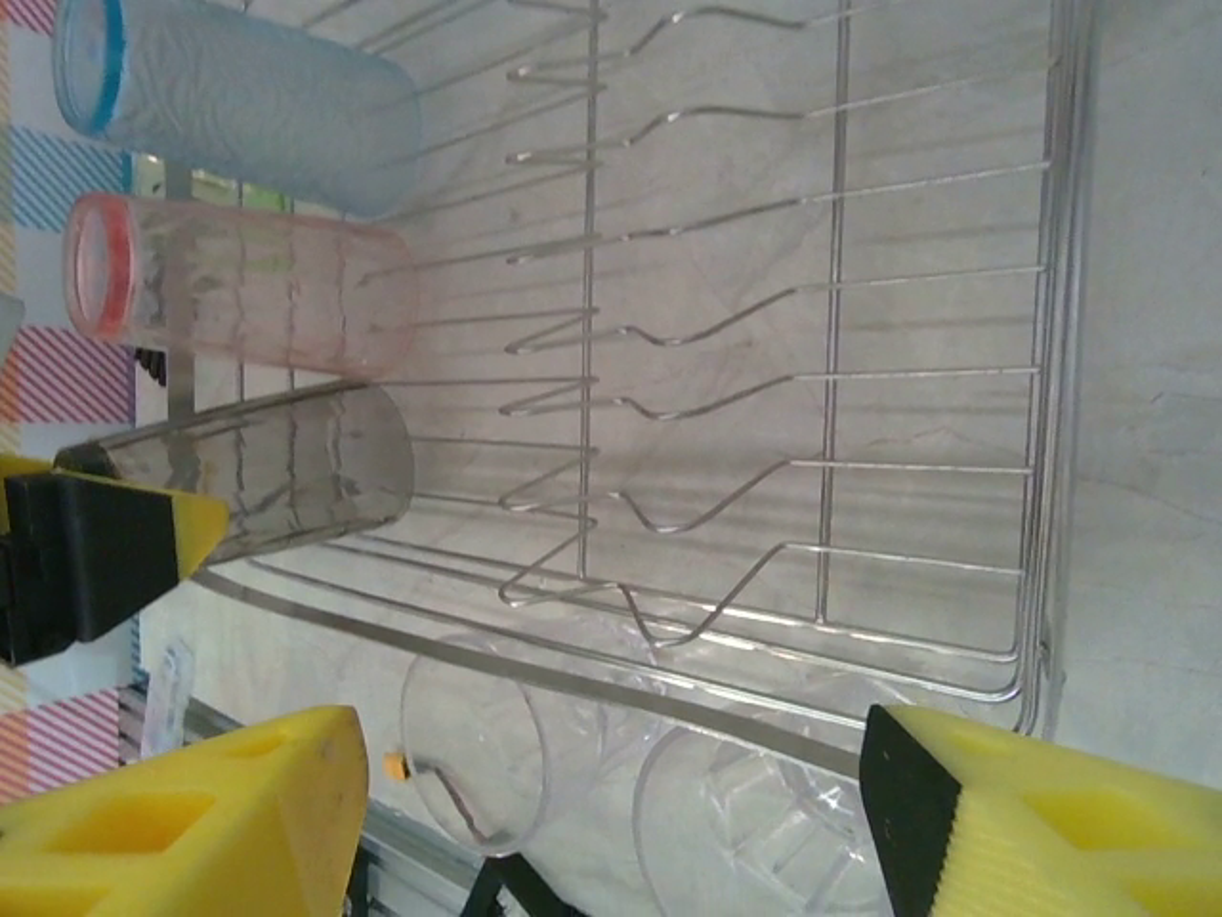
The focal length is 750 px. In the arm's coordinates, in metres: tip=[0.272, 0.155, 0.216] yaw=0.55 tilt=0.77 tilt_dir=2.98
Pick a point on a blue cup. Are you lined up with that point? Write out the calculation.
Blue cup: pixel (249, 96)
Spot straight below the gripper: (967, 565)
Gap right in the picture ≈ -0.258 m
Gap up in the picture ≈ 0.198 m
Picture right, in the arm's axes = (cos(yaw), sin(yaw)) = (cos(0.55), sin(0.55)) = (0.853, 0.523)
Picture up, in the arm's axes = (-sin(yaw), cos(yaw)) = (-0.523, 0.853)
Move = gap right × picture right + gap up × picture up = -0.258 × (0.853, 0.523) + 0.198 × (-0.523, 0.853) = (-0.324, 0.034) m
Goal = tip + move = (0.272, 0.155) + (-0.324, 0.034) = (-0.052, 0.189) m
Distance to move = √((-0.324)² + 0.034²) = 0.326 m
Lined up (within 0.02 m)? 0.326 ≥ 0.02, so no
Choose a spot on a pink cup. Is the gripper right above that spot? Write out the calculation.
Pink cup: pixel (249, 291)
Spot straight below the gripper: (967, 565)
Gap right in the picture ≈ -0.271 m
Gap up in the picture ≈ 0.117 m
Picture right, in the arm's axes = (cos(yaw), sin(yaw)) = (cos(0.55), sin(0.55)) = (0.853, 0.523)
Picture up, in the arm's axes = (-sin(yaw), cos(yaw)) = (-0.523, 0.853)
Move = gap right × picture right + gap up × picture up = -0.271 × (0.853, 0.523) + 0.117 × (-0.523, 0.853) = (-0.292, -0.042) m
Goal = tip + move = (0.272, 0.155) + (-0.292, -0.042) = (-0.020, 0.113) m
Distance to move = √((-0.292)² + (-0.042)²) = 0.295 m
Lined up (within 0.02 m)? 0.295 ≥ 0.02, so no
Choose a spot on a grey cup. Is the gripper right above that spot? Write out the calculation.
Grey cup: pixel (258, 469)
Spot straight below the gripper: (967, 565)
Gap right in the picture ≈ -0.286 m
Gap up in the picture ≈ 0.037 m
Picture right, in the arm's axes = (cos(yaw), sin(yaw)) = (cos(0.55), sin(0.55)) = (0.853, 0.523)
Picture up, in the arm's axes = (-sin(yaw), cos(yaw)) = (-0.523, 0.853)
Move = gap right × picture right + gap up × picture up = -0.286 × (0.853, 0.523) + 0.037 × (-0.523, 0.853) = (-0.263, -0.118) m
Goal = tip + move = (0.272, 0.155) + (-0.263, -0.118) = (0.009, 0.037) m
Distance to move = √((-0.263)² + (-0.118)²) = 0.288 m
Lined up (within 0.02 m)? 0.288 ≥ 0.02, so no
